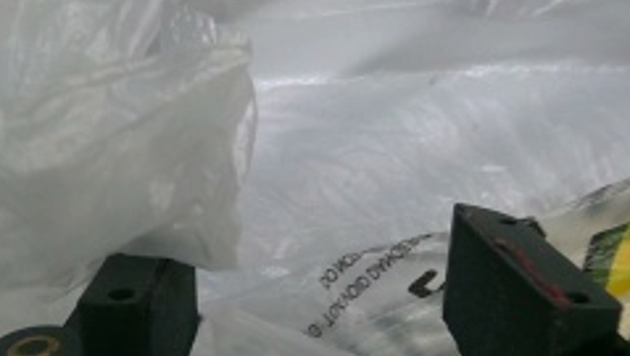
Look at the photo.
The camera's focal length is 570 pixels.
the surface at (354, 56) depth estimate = 0.21 m
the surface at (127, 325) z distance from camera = 0.07 m
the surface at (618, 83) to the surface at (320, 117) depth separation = 0.03 m
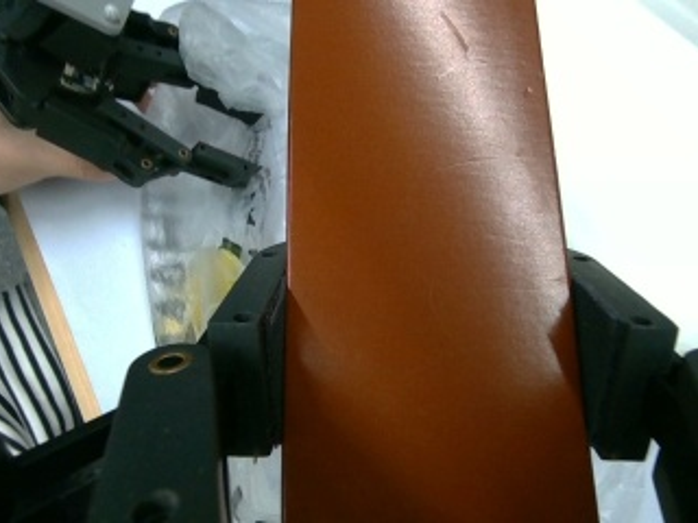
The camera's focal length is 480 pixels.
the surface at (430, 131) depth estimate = 0.09 m
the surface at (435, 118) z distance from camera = 0.09 m
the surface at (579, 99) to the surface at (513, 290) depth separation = 0.21 m
